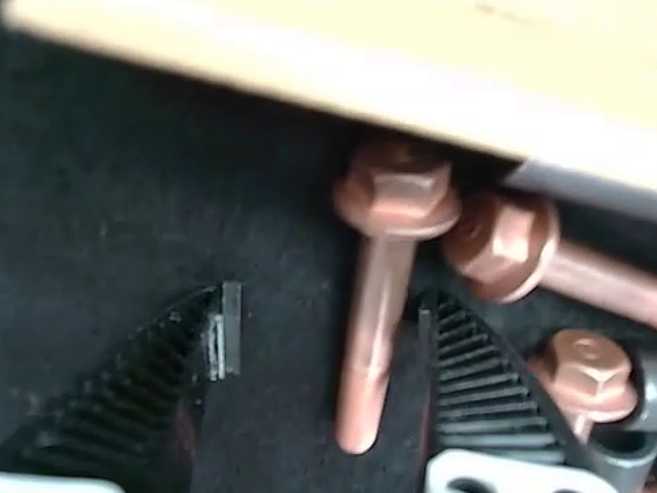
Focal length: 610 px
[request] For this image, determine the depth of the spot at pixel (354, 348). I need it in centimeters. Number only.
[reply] 12.6
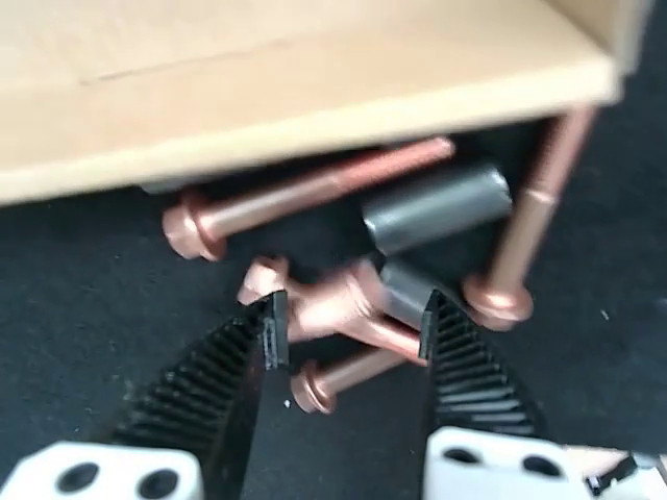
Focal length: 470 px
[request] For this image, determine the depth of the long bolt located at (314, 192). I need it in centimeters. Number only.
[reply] 11.7
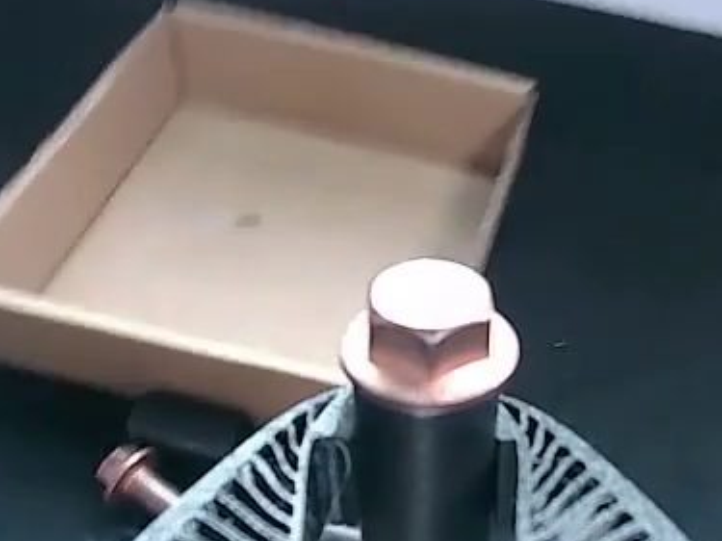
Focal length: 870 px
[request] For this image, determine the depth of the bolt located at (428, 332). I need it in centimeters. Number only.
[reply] 10.4
